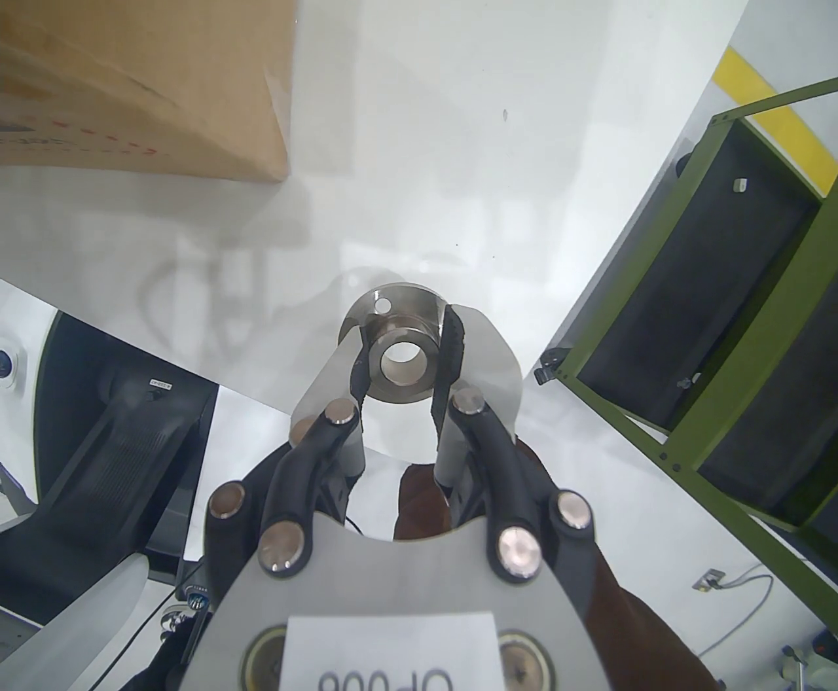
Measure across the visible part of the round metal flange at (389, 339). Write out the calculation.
Real size ~ 5.2 cm
Edges: (381, 401), (397, 283)
Size in the image = sqrt((397 - 381)**2 + (401 - 283)**2) = 119 px
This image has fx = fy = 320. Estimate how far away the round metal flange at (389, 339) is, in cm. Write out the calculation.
Depth = focal length * real size / size in the image = 320 * 5.2 / 119 = 14.0 cm
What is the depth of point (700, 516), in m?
1.086
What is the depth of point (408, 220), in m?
0.169
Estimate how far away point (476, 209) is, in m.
0.168
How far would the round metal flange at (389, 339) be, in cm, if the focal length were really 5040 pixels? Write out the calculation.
Depth = focal length * real size / size in the image = 5040 * 5.2 / 119 = 220.2 cm
